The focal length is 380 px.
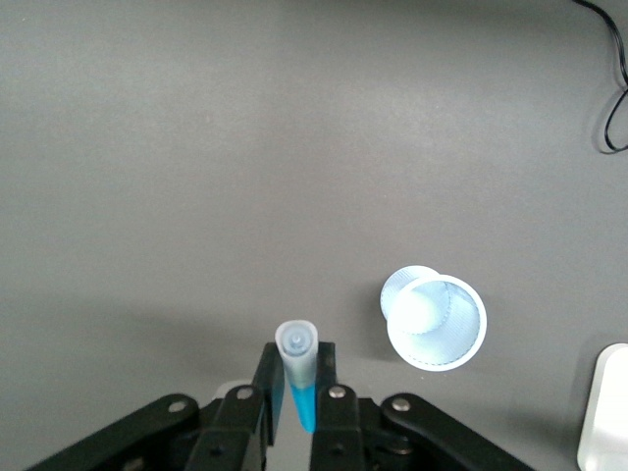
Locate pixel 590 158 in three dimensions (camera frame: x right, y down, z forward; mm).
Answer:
(314, -90, 431)

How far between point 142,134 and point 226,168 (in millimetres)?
105

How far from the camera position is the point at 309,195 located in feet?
1.439

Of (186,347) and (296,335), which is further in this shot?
(186,347)

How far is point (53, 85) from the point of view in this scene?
17.15 inches

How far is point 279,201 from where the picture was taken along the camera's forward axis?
0.439 m

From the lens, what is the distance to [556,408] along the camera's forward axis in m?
0.449

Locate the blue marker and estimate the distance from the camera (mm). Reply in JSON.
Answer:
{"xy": [299, 378], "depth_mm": 151}

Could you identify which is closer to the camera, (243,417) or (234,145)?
(243,417)

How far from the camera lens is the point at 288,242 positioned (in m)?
0.442

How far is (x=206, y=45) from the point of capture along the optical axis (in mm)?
430

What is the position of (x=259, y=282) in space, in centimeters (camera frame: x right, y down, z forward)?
(-6.7, 5.3, 44.5)

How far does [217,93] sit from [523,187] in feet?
1.207

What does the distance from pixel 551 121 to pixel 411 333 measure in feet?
0.953

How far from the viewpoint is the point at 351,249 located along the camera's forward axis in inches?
17.38

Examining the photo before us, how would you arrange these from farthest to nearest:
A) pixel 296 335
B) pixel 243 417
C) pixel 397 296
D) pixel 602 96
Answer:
pixel 602 96, pixel 397 296, pixel 296 335, pixel 243 417

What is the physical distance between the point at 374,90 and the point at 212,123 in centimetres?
18.9

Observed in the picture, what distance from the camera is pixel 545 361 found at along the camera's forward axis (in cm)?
44.6
